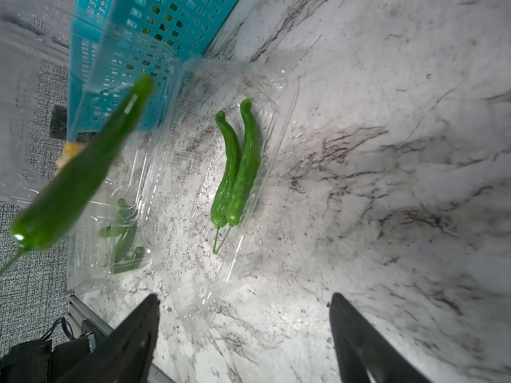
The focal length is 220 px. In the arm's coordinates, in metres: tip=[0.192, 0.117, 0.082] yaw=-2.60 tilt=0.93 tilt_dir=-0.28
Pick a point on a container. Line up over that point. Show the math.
Container: pixel (215, 84)
Where the gripper would land: (317, 278)
Gap right in the picture ≈ -0.113 m
Gap up in the picture ≈ 0.185 m
Picture right, in the arm's axes = (cos(yaw), sin(yaw)) = (cos(-2.60), sin(-2.60)) = (-0.857, -0.516)
Picture up, in the arm's axes = (-sin(yaw), cos(yaw)) = (0.516, -0.857)
Move = gap right × picture right + gap up × picture up = -0.113 × (-0.857, -0.516) + 0.185 × (0.516, -0.857) = (0.192, -0.100) m
Target = tip + move = (0.192, 0.117) + (0.192, -0.100) = (0.384, 0.017) m
Distance to move = √(0.192² + (-0.100)²) = 0.216 m
Lined up already (within 0.02 m)? 0.216 ≥ 0.02, so no
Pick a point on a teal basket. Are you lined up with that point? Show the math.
Teal basket: pixel (132, 37)
Where the gripper would land: (317, 278)
Gap right in the picture ≈ -0.138 m
Gap up in the picture ≈ 0.201 m
Picture right, in the arm's axes = (cos(yaw), sin(yaw)) = (cos(-2.60), sin(-2.60)) = (-0.857, -0.516)
Picture up, in the arm's axes = (-sin(yaw), cos(yaw)) = (0.516, -0.857)
Move = gap right × picture right + gap up × picture up = -0.138 × (-0.857, -0.516) + 0.201 × (0.516, -0.857) = (0.222, -0.101) m
Target = tip + move = (0.192, 0.117) + (0.222, -0.101) = (0.414, 0.016) m
Distance to move = √(0.222² + (-0.101)²) = 0.244 m
Lined up (within 0.02 m)? 0.244 ≥ 0.02, so no
